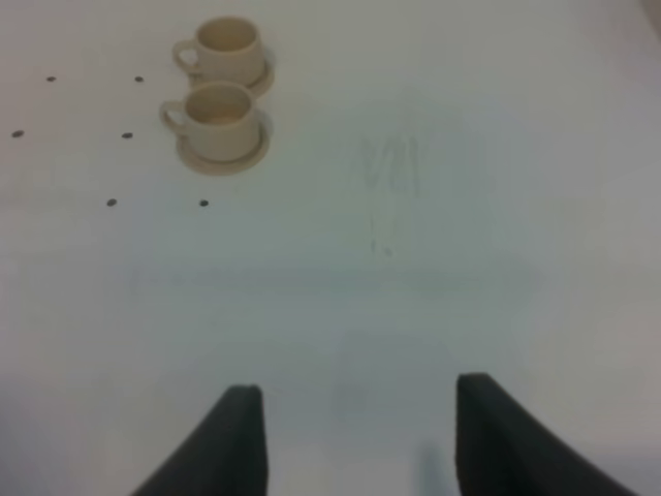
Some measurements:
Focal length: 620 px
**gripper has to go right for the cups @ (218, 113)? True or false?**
False.

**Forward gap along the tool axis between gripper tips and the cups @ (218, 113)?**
Around 437 mm.

